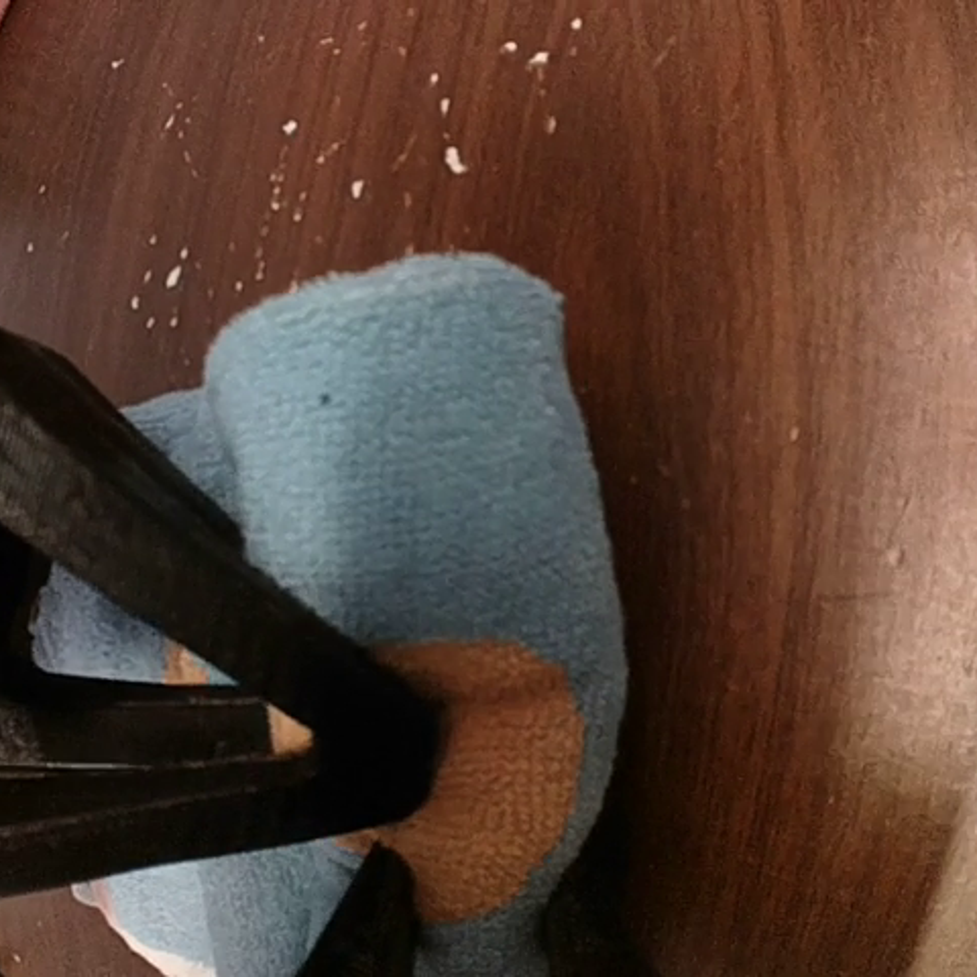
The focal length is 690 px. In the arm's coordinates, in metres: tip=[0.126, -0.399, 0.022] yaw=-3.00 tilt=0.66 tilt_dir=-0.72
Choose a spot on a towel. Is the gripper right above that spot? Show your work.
Towel: pixel (383, 428)
Spot straight below the gripper: (478, 864)
Gap right in the picture ~ 0.000 m
Gap up in the picture ~ 0.061 m
Picture right, in the arm's axes = (cos(yaw), sin(yaw)) = (cos(-3.00), sin(-3.00)) = (-0.990, -0.141)
Picture up, in the arm's axes = (-sin(yaw), cos(yaw)) = (0.141, -0.990)
Move = gap right * picture right + gap up * picture up = 0.000 * (-0.990, -0.141) + 0.061 * (0.141, -0.990) = (0.009, -0.060) m
Goal = tip + move = (0.126, -0.399) + (0.009, -0.060) = (0.135, -0.459) m
Length of the move = sqrt(0.009**2 + (-0.060)**2) = 0.061 m
Lined up (within 0.02 m)? 0.061 >= 0.02, so no
